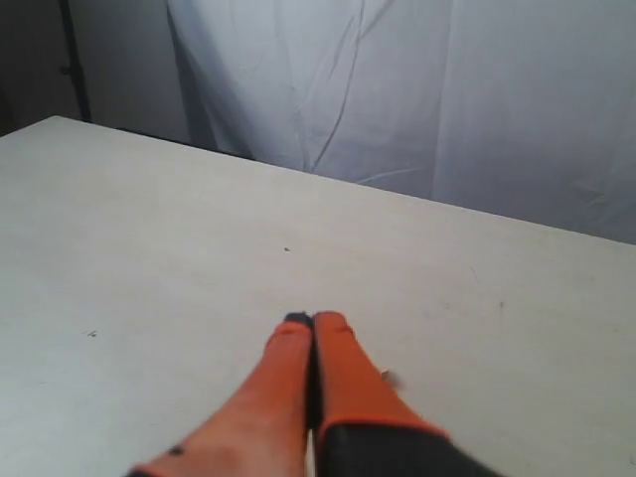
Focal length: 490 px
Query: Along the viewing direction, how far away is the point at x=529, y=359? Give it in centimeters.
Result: around 47.7 centimeters
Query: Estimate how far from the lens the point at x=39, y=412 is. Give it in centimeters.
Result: around 44.5 centimeters
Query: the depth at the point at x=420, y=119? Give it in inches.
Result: around 32.3 inches
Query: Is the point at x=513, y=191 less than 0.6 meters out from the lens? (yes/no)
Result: no
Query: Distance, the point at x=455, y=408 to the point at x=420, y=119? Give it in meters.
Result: around 0.514 meters
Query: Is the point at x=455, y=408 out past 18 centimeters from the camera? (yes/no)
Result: yes
